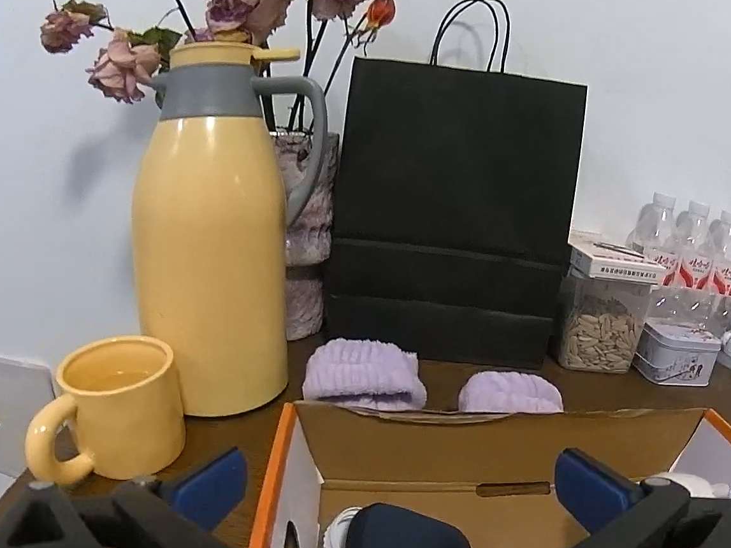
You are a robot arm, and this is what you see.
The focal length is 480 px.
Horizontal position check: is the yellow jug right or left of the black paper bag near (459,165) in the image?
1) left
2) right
1) left
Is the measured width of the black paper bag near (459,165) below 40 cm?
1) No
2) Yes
2) Yes
